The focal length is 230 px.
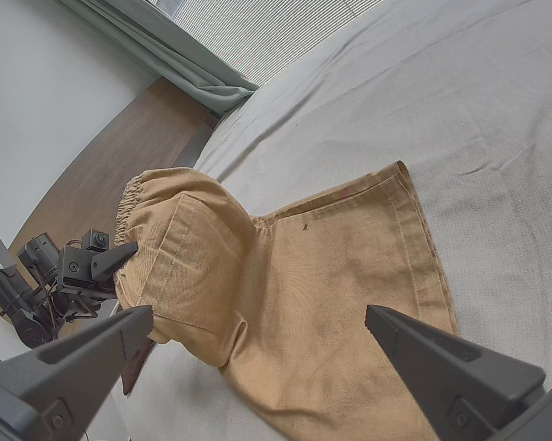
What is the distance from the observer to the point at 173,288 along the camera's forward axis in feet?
0.668

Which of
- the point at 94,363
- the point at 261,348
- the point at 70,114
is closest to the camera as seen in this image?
the point at 94,363

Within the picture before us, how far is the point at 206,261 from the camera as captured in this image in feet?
0.774

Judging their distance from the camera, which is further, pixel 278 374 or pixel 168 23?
pixel 168 23

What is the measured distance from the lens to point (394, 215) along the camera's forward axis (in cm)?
21.7

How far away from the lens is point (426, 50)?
11.94 inches

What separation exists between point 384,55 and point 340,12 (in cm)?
68.8

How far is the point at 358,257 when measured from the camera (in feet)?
0.759

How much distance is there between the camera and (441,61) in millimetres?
266

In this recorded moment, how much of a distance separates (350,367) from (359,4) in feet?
4.055

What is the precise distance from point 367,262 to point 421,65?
0.342 meters

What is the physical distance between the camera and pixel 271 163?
0.490 m

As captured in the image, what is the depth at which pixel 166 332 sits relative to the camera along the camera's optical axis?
0.626ft

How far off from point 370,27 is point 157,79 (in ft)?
3.846

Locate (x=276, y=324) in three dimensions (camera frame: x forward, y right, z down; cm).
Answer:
(25.3, 0.1, 11.8)

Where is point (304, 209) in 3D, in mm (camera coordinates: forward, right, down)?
(315, 39, -15)

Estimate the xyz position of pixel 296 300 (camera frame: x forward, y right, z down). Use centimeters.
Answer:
(25.6, 2.3, 9.1)

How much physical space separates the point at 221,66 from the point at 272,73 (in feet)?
0.937

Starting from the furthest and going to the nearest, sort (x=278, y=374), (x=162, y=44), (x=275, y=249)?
(x=162, y=44)
(x=275, y=249)
(x=278, y=374)

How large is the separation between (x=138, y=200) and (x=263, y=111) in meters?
0.673

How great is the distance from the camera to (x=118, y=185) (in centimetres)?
87.9

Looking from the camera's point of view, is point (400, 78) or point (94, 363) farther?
point (400, 78)
